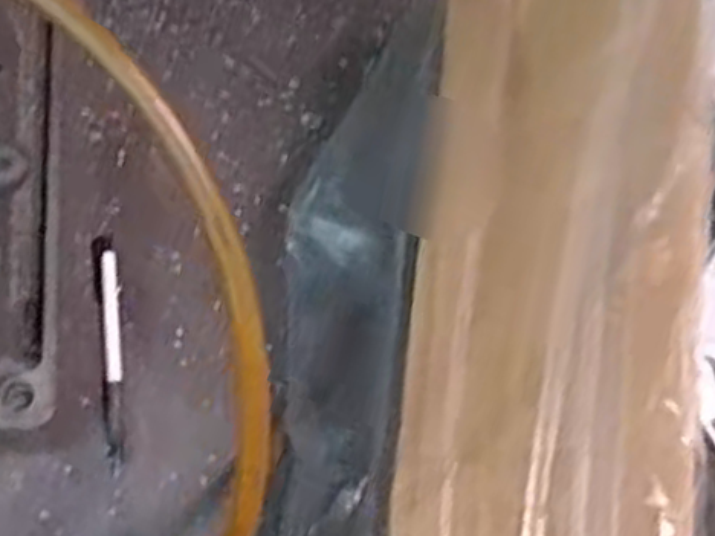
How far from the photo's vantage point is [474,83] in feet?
1.688

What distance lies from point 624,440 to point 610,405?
15 millimetres

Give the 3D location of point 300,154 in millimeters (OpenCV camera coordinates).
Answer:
(-37, -70, 665)

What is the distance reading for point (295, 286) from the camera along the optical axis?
1.957 ft

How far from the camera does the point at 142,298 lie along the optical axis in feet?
2.026

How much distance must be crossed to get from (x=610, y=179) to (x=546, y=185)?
30 mm

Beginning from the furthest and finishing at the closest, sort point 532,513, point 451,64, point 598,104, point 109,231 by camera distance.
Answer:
1. point 109,231
2. point 451,64
3. point 598,104
4. point 532,513

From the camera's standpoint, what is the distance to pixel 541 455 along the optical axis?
42.3cm

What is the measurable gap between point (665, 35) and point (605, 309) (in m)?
0.120

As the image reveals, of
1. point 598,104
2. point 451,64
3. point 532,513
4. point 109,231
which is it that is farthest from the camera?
point 109,231

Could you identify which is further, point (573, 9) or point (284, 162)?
point (284, 162)

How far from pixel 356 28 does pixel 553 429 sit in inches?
14.37

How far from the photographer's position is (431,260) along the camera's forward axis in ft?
1.627

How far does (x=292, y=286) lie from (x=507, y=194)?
0.161 m

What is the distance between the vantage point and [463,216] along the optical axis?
0.491 metres

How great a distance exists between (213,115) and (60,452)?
0.232 meters

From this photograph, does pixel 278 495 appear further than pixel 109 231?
No

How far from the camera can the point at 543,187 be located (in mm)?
470

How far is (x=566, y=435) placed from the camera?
1.375ft

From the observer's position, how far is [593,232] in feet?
1.458

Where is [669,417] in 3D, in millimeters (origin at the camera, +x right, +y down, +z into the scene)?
(112, 54, 394)

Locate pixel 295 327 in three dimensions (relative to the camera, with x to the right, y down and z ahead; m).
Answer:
(-0.035, 0.033, 0.586)

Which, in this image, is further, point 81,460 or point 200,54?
point 200,54
